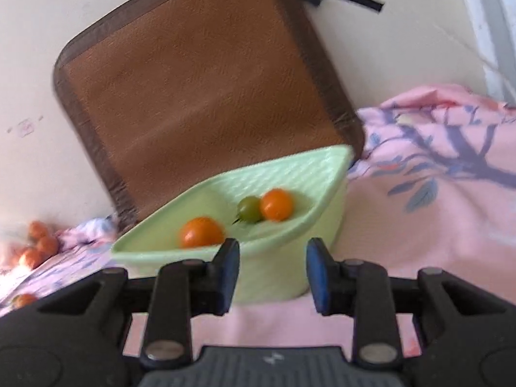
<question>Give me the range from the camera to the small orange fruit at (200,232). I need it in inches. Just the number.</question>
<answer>11.1</answer>
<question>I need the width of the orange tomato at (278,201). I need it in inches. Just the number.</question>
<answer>1.2</answer>
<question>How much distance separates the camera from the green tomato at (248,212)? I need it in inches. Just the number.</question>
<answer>13.4</answer>
